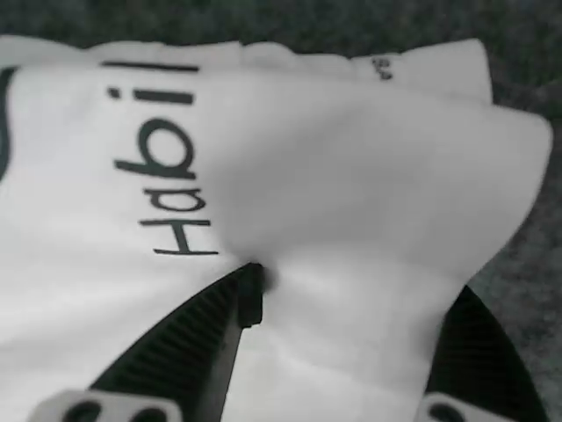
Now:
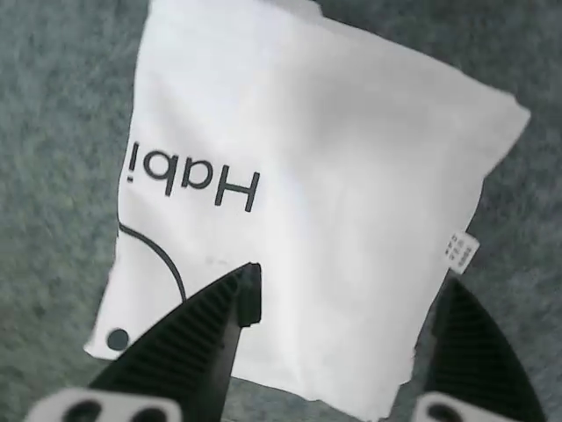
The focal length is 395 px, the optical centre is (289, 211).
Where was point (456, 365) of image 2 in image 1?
on the gripper
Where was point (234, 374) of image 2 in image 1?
hidden
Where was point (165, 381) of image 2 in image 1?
on the gripper
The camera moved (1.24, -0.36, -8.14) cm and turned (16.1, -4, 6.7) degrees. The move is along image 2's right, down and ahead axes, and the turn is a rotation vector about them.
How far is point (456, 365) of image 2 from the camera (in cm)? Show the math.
Same point in image 1: it moves with the camera, so can't triangulate
Depth ≈ 8.6 cm
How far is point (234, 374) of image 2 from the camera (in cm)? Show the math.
Same point in image 1: hidden, so can't triangulate
Depth ≈ 21.3 cm
